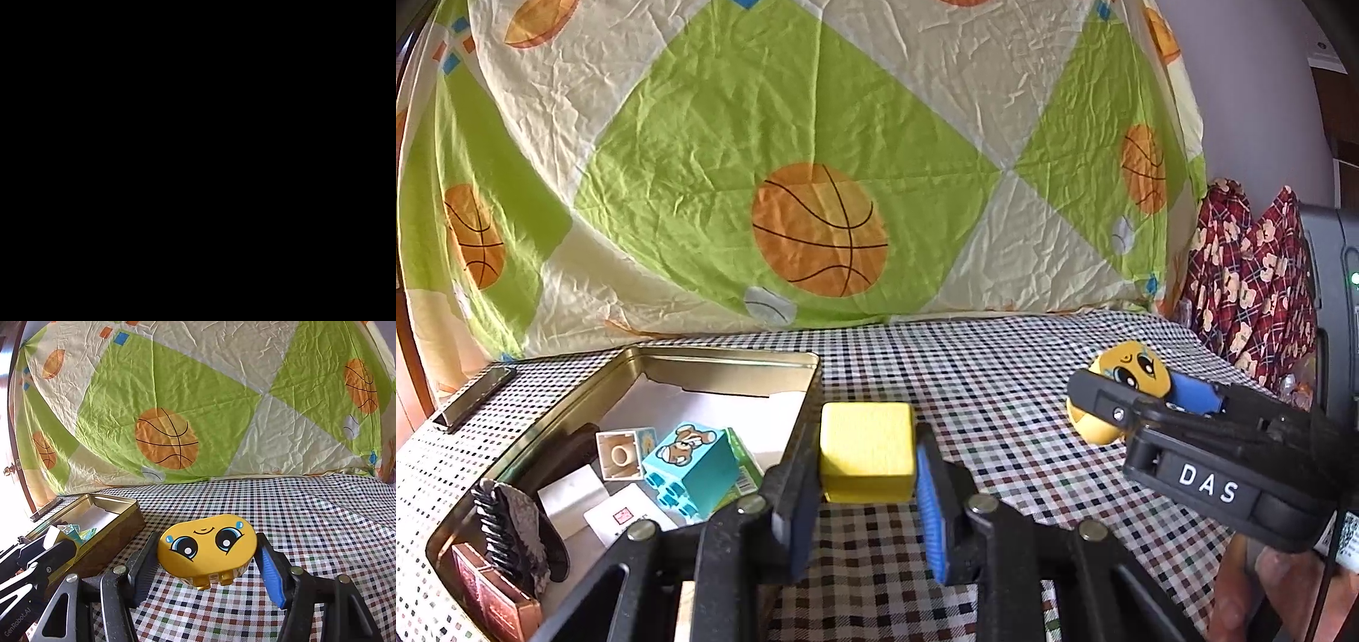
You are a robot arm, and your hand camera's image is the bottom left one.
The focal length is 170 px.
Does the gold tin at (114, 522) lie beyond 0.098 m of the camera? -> Yes
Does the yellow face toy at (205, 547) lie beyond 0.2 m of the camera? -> No
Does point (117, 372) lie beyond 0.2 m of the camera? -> Yes
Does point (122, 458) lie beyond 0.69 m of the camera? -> No
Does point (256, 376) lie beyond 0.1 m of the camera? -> Yes
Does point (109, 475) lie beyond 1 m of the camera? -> No
